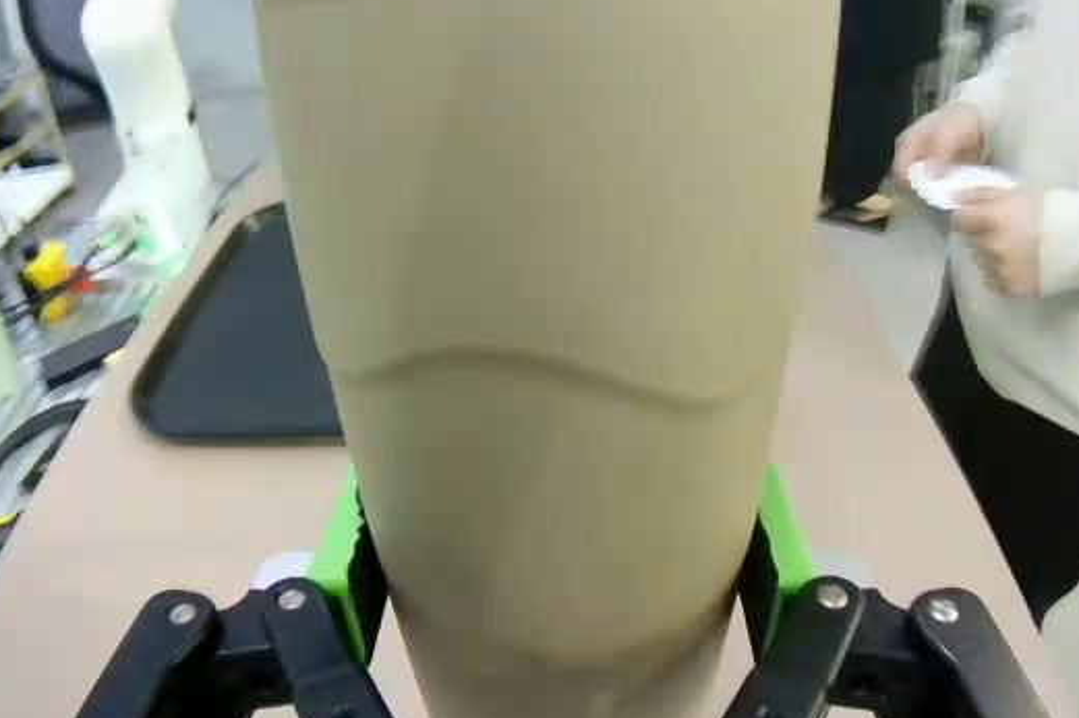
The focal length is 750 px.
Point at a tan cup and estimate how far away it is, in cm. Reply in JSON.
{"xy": [553, 152], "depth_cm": 7.0}
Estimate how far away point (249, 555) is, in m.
0.375
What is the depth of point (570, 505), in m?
0.092
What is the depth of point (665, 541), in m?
0.099
